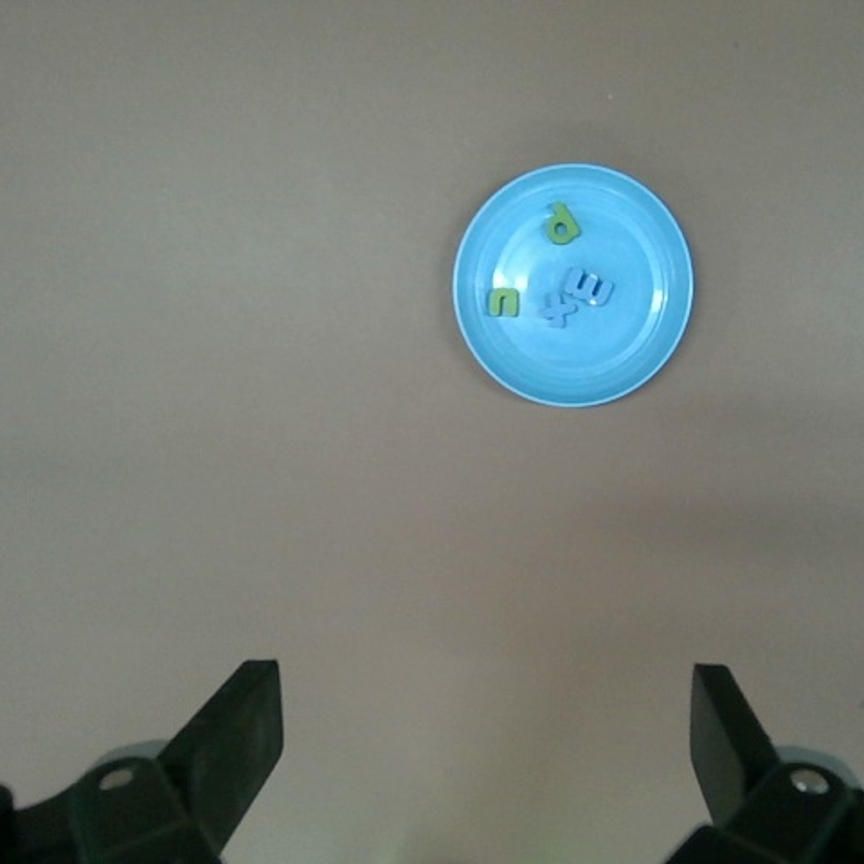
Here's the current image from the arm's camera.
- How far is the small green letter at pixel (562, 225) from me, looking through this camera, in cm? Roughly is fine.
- The depth is 59 cm.
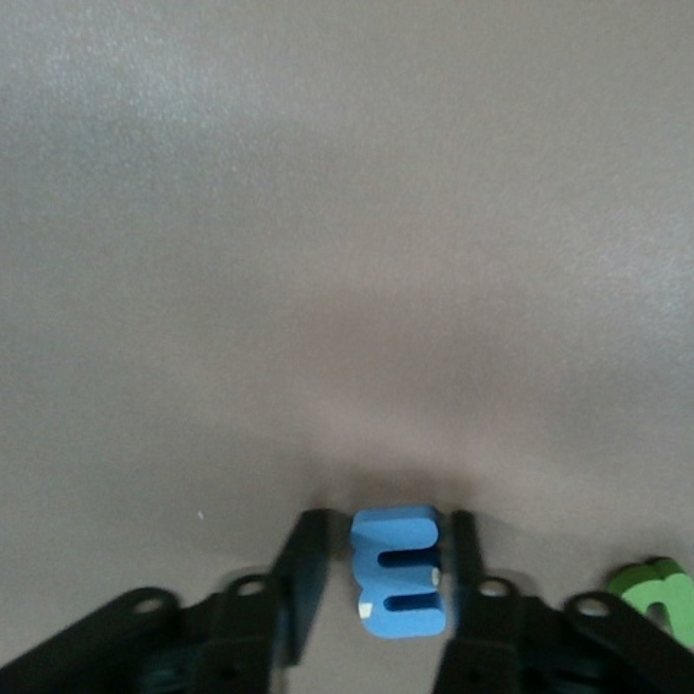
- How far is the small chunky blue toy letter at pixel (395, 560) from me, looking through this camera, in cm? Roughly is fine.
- The depth is 15 cm.
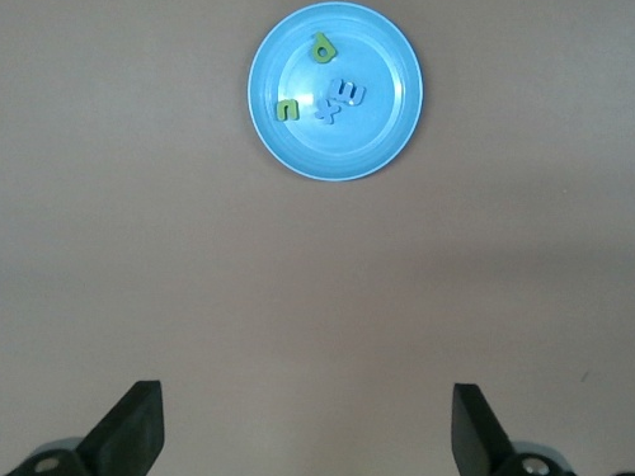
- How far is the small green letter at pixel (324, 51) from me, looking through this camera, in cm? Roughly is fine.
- The depth is 57 cm.
